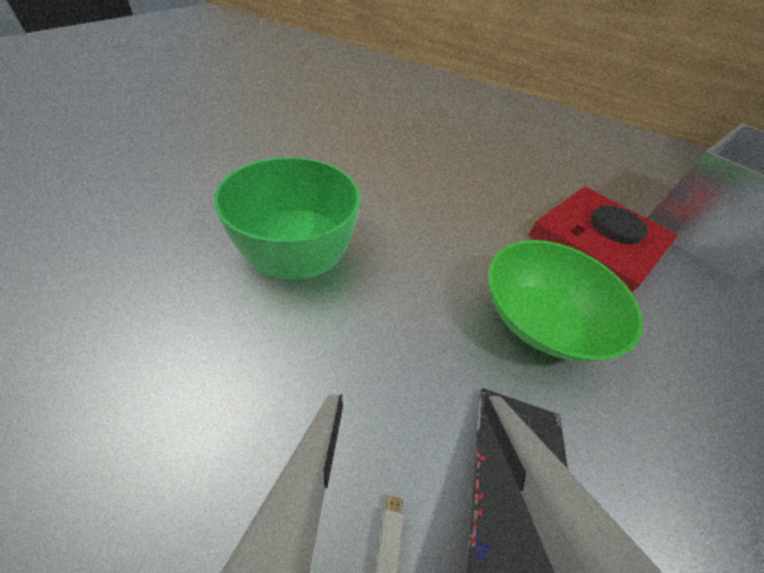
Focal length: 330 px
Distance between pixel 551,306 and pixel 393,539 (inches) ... 8.3
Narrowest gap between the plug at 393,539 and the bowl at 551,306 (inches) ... 5.0
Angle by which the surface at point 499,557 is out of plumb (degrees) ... 79
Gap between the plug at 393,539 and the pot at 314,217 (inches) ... 6.4
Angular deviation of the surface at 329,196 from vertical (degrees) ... 13
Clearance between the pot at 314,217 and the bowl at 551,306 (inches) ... 4.4
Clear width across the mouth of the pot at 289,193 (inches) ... 4.2
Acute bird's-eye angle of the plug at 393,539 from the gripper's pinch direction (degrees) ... 80
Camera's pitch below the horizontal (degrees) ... 50
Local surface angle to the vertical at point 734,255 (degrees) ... 0
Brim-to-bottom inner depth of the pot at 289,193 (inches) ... 1.9
